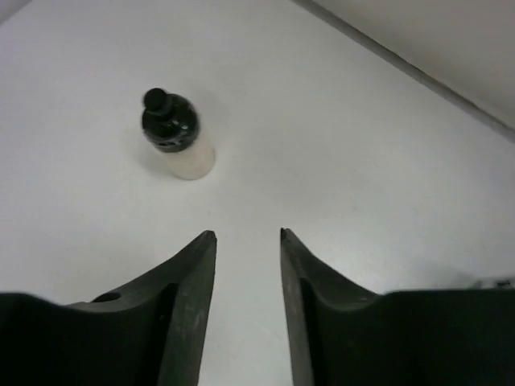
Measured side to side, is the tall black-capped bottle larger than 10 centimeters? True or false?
False.

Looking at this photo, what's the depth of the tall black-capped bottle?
30.6 centimeters.

